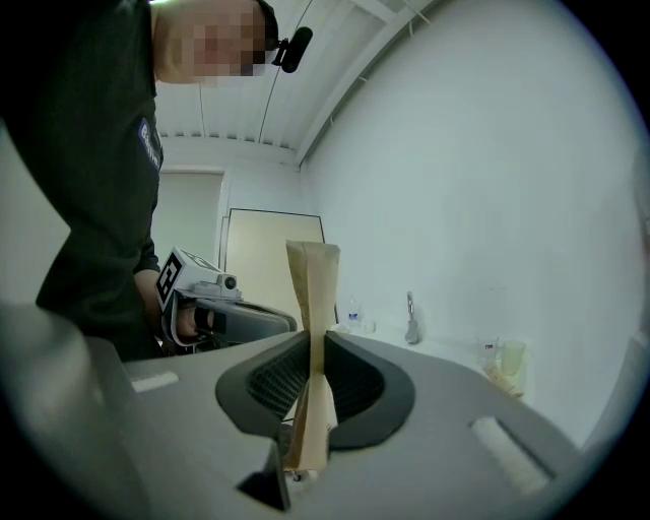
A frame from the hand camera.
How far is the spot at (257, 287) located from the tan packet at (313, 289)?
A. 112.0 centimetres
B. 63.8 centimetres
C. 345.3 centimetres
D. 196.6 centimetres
A.

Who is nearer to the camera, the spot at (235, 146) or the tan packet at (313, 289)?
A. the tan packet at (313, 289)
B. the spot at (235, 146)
A.

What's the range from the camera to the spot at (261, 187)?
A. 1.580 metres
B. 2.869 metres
A.

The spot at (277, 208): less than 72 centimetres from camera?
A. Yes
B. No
B.

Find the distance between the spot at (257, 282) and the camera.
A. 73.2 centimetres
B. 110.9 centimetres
B.

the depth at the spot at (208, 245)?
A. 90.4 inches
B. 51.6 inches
B.

